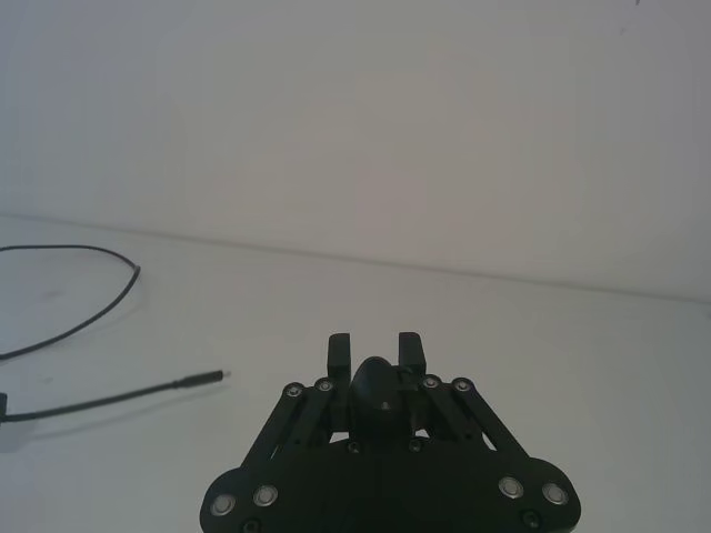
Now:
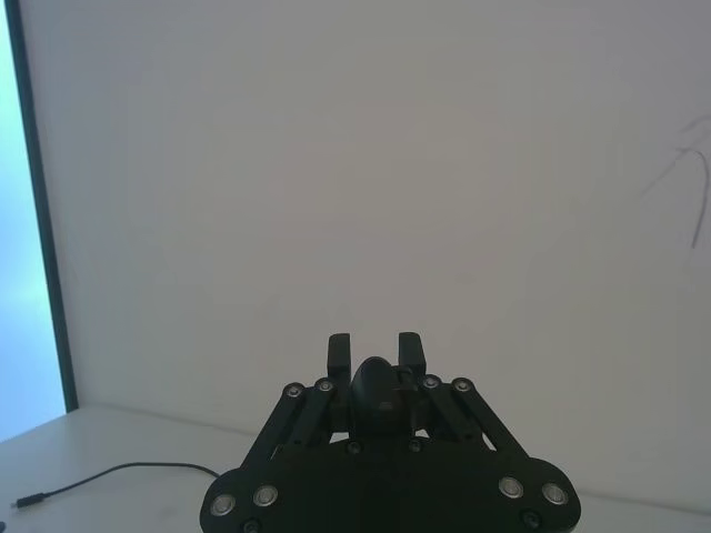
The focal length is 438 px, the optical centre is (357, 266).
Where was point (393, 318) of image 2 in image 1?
[309, 91]
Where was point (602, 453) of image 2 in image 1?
[512, 236]
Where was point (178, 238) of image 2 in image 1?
out of view
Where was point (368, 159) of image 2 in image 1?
out of view
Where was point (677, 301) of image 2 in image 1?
[612, 67]
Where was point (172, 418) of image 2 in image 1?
[72, 220]
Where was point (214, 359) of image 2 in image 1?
[110, 149]
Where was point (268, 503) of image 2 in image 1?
on the gripper
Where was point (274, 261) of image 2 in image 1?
[167, 20]
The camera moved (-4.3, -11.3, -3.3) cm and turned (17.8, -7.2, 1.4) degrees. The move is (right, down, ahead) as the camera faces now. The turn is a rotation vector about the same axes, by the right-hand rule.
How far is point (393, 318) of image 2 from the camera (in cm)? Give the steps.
Same point in image 1: (309, 91)
Lens distortion: small
Without the rotation = (309, 91) rotated by (-17.8, 7.2, -1.4) degrees = (364, 237)
Disparity in y = 237 - 318 = -81 px
Pixels from centre = 237 - 266 = -29 px
Depth = (focal length * move down - pixels from centre * move ahead) / disparity = (438 * (-11.3) - (-29) * (-3.3)) / (-81) = (-4949.4 - 95.7) / (-81) = -5045.1 / (-81) = 62.3 cm
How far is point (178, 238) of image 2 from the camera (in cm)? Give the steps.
Same point in image 1: out of view, so can't triangulate
Depth by eye: about 73.2 cm
